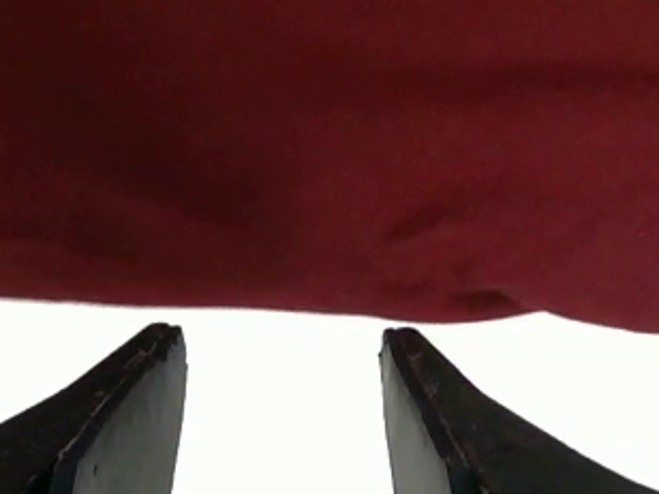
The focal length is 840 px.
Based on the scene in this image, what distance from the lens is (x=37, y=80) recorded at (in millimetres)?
153

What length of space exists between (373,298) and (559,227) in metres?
0.050

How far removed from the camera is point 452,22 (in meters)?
0.170

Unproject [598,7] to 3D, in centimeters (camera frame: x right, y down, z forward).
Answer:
(5.7, -5.1, 17.7)

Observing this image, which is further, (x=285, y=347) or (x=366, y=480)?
(x=366, y=480)

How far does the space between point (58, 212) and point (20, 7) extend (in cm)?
4.3

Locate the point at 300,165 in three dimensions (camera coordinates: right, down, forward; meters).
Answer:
(-0.006, -0.017, 0.179)

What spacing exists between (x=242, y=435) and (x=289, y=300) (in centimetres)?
4.9

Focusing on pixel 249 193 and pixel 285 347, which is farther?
pixel 285 347

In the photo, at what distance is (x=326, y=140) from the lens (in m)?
0.178

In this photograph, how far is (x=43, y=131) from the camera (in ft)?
0.520

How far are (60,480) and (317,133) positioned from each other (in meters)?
0.110

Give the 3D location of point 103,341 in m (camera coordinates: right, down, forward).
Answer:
(-0.053, 0.022, 0.195)

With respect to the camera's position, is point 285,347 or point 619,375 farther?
point 619,375

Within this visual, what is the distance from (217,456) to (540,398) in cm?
9.9

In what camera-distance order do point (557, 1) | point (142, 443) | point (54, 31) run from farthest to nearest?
point (557, 1)
point (54, 31)
point (142, 443)

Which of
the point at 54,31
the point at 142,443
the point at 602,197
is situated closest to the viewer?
the point at 142,443

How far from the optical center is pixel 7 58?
0.149m

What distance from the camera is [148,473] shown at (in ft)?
0.378

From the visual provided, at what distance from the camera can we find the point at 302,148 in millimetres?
177

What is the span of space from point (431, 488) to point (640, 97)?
0.441ft

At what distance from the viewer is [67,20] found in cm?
14.8

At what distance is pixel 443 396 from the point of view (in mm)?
105
